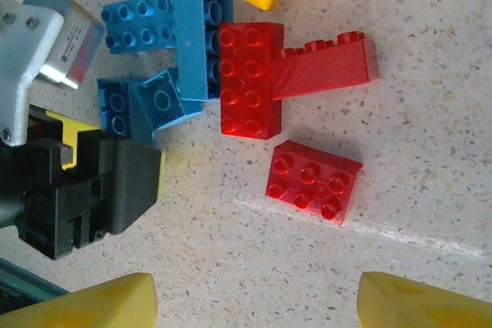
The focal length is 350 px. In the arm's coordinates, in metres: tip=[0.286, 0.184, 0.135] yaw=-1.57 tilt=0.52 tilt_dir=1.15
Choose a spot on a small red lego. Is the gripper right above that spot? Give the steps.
Small red lego: pixel (320, 67)
Going straight down, the gripper lands at: (349, 178)
Gap right in the image: about -0.013 m
Gap up in the image: about 0.056 m
Image right, in the arm's axes = (cos(yaw), sin(yaw)) = (cos(-1.57), sin(-1.57)) = (0.001, -1.000)
Image up, in the arm's axes = (-sin(yaw), cos(yaw)) = (1.000, 0.001)
Move = gap right * image right + gap up * image up = -0.013 * (0.001, -1.000) + 0.056 * (1.000, 0.001) = (0.056, 0.013) m
New position = tip + move = (0.286, 0.184) + (0.056, 0.013) = (0.342, 0.197) m
Length of the move = sqrt(0.056^2 + 0.013^2) = 0.057 m
Lined up (within 0.02 m)? 0.057 >= 0.02, so no
